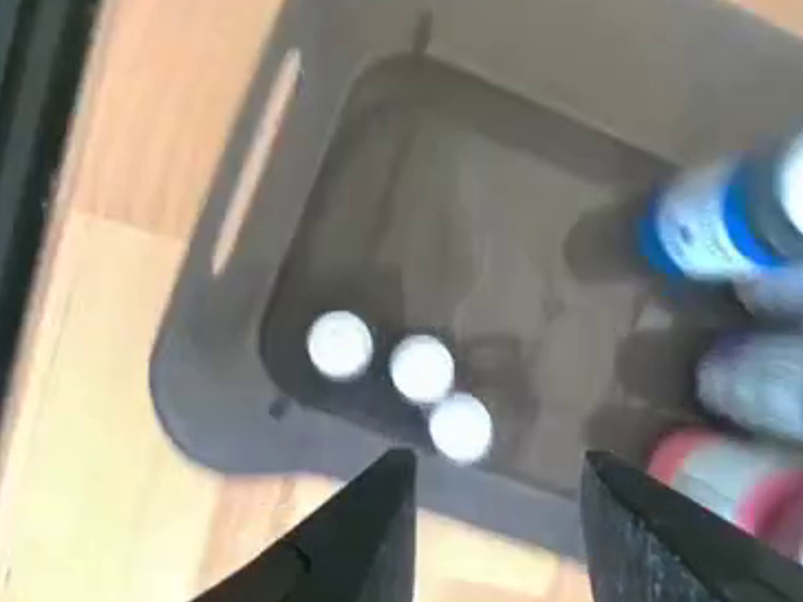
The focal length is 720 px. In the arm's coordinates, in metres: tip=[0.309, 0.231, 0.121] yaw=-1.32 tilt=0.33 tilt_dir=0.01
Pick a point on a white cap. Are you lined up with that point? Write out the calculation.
White cap: at (340, 338)
Where the gripper would land: (448, 421)
Offset right in the picture ≈ -0.030 m
Offset up in the picture ≈ 0.023 m
Picture right, in the arm's axes = (cos(yaw), sin(yaw)) = (cos(-1.32), sin(-1.32)) = (0.248, -0.969)
Picture up, in the arm's axes = (-sin(yaw), cos(yaw)) = (0.969, 0.248)
Move = offset right × picture right + offset up × picture up = -0.030 × (0.248, -0.969) + 0.023 × (0.969, 0.248) = (0.015, 0.035) m
Target = tip + move = (0.309, 0.231) + (0.015, 0.035) = (0.324, 0.266) m
Distance to move = √(0.015² + 0.035²) = 0.038 m
Lined up (within 0.02 m)? 0.038 ≥ 0.02, so no
